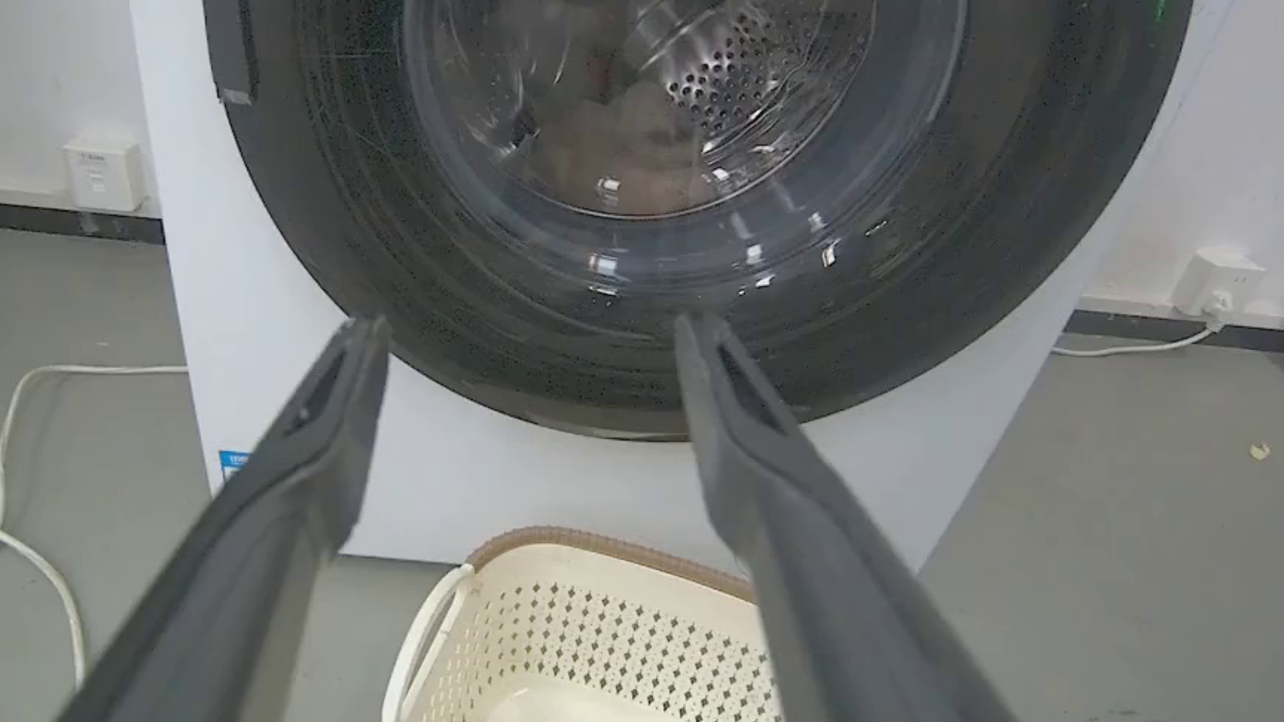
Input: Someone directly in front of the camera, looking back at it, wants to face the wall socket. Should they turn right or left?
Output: left
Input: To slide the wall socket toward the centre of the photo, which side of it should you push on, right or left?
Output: right
